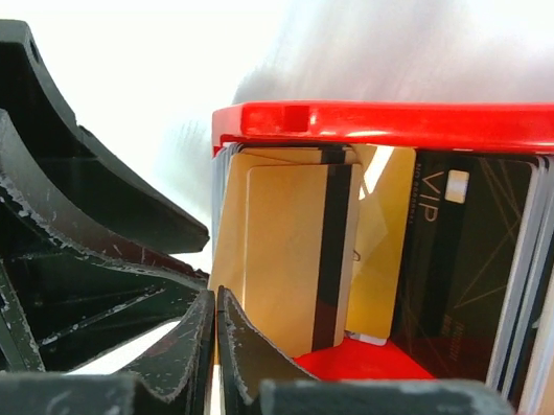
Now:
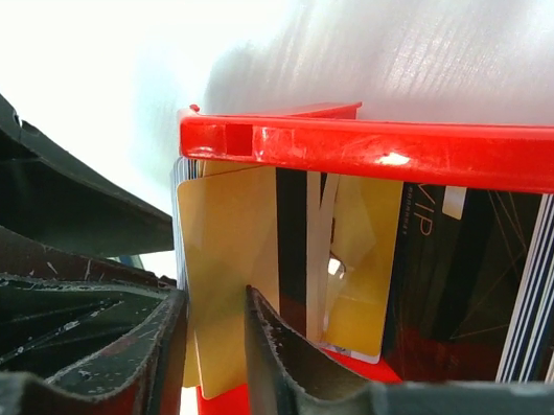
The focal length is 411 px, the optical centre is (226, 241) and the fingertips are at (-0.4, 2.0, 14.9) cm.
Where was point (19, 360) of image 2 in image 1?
[69, 338]
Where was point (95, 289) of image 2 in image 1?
[148, 273]
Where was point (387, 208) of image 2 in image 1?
[398, 201]
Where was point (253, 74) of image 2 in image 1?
[276, 93]
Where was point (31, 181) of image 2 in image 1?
[86, 179]
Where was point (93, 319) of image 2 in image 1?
[135, 305]
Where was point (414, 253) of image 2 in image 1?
[420, 239]
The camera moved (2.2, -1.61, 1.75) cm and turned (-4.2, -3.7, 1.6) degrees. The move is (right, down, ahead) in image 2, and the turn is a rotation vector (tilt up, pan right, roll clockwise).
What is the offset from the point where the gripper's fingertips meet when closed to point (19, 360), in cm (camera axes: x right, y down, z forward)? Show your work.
Same point in image 1: (69, 338)
Lens distortion: small
With the camera's turn undone = (69, 338) rotated by (4.2, 3.7, -1.6) degrees = (103, 309)
Shift in x = 103 - 19 = 84 px
Pixels from centre = 103 - 226 = -123 px
Depth = (focal length × move right - pixels from centre × move ahead) / shift = (411 × 2.2 - (-123) × 1.75) / 84 = (904.2 - (-215.25)) / 84 = 1119.45 / 84 = 13.3 cm
Right of the camera = (x - centre x) × depth / focal length = (19 - 226) × 13.3 / 411 = -6.7 cm
Down from the camera = (y - centre y) × depth / focal length = (360 - 241) × 13.3 / 411 = 3.9 cm
From the fingertips = (right, down, depth) - fingertips = (-6.7, 3.9, 13.3) - (-0.4, 2.0, 14.9) = (-6.3, 1.9, -1.6) cm
Would the fingertips close on that exact spot? no
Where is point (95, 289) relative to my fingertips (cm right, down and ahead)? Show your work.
Same point in image 1: (148, 273)
Lens distortion: small
With the camera's turn undone = (148, 273) rotated by (4.2, 3.7, -1.6) degrees = (176, 244)
Shift in x = 176 - 95 = 81 px
Pixels from centre = 176 - 226 = -50 px
Depth = (focal length × move right - pixels from centre × move ahead) / shift = (411 × 2.2 - (-50) × 1.75) / 81 = (904.2 - (-87.5)) / 81 = 991.7 / 81 = 12.2 cm
Right of the camera = (x - centre x) × depth / focal length = (95 - 226) × 12.2 / 411 = -3.9 cm
Down from the camera = (y - centre y) × depth / focal length = (289 - 241) × 12.2 / 411 = 1.4 cm
From the fingertips = (right, down, depth) - fingertips = (-3.9, 1.4, 12.2) - (-0.4, 2.0, 14.9) = (-3.5, -0.6, -2.7) cm
Would the fingertips close on that exact spot? no
